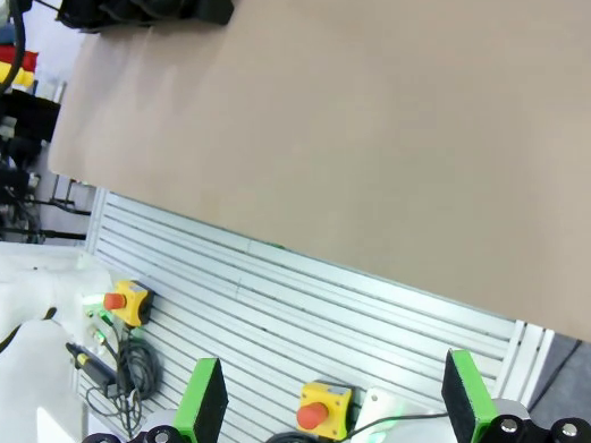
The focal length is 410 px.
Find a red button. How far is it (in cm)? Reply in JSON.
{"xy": [311, 414], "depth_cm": 57.5}
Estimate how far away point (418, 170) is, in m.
0.482
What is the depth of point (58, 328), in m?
1.203
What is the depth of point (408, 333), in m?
0.613
